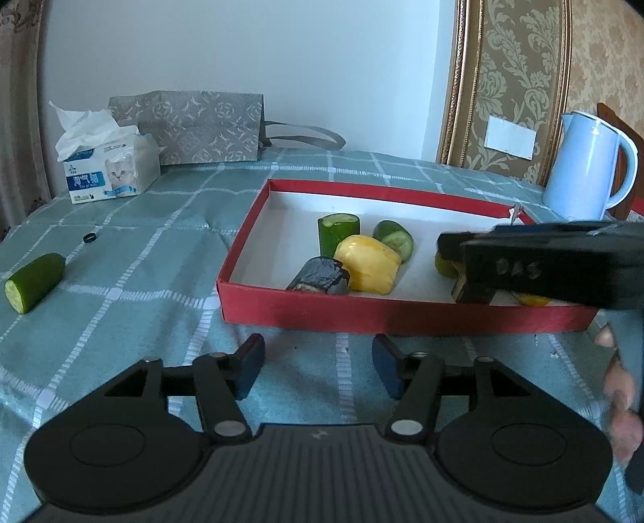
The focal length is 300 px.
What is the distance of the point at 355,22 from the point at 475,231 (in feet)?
2.053

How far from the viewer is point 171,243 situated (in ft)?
0.859

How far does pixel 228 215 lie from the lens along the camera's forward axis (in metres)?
0.314

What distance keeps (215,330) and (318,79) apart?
70.1cm

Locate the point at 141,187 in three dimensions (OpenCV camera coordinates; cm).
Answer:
(-24.8, -11.3, 35.8)

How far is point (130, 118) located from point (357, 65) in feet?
1.794

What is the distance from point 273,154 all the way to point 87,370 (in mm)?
480

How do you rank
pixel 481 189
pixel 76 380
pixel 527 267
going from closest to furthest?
pixel 527 267 → pixel 76 380 → pixel 481 189

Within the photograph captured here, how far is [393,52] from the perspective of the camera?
61.0 centimetres

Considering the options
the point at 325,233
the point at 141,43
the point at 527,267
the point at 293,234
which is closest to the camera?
the point at 527,267

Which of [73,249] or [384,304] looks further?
[73,249]

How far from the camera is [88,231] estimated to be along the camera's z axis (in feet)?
0.890

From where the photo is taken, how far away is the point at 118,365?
14.8cm

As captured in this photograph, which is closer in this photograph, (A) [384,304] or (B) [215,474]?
(B) [215,474]

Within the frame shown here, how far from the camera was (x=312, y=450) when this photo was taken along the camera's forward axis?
53mm

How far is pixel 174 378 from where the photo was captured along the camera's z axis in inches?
3.47

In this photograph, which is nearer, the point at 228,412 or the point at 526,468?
the point at 526,468

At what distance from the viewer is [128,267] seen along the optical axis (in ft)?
0.743

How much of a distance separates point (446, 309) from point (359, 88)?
696 millimetres

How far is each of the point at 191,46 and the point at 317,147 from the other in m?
0.462

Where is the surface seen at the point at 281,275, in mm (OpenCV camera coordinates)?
(-29, 6, 232)

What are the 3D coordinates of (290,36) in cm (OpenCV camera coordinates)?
(-7.0, -57.8, 58.4)

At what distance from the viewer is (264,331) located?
0.185m
